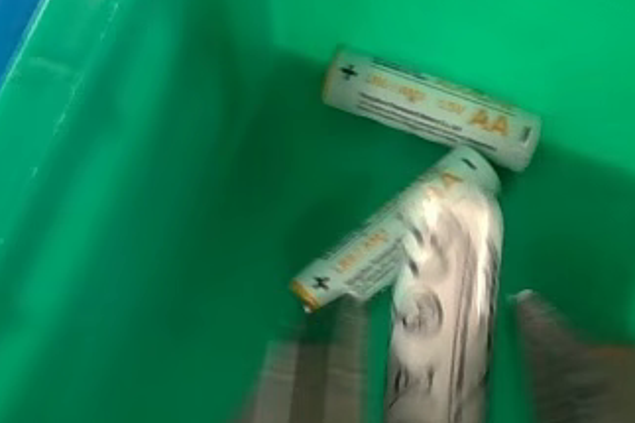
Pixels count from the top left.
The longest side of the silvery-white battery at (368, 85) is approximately 0.051 m.
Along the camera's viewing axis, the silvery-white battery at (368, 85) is 0.181 m out.
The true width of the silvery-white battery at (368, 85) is 0.014 m.
